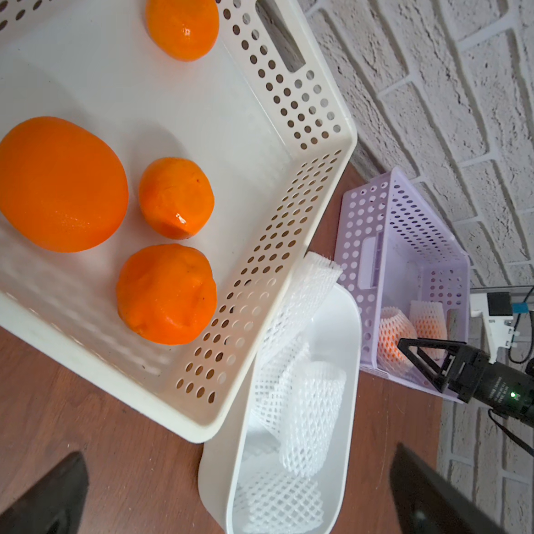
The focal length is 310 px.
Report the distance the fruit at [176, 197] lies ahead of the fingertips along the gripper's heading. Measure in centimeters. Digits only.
17.7
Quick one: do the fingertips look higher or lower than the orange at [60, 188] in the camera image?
Lower
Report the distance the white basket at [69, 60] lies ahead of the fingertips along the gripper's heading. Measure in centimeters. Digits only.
22.1
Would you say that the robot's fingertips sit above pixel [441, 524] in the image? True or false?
True
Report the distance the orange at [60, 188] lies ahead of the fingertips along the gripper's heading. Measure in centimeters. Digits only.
12.1
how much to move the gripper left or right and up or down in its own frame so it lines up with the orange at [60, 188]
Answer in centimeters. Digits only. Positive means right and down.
[-10.5, -5.4]
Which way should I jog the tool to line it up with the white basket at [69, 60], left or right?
left
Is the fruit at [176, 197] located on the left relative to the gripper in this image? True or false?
True
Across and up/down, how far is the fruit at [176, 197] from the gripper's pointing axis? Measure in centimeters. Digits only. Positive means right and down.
[-5.0, -3.6]
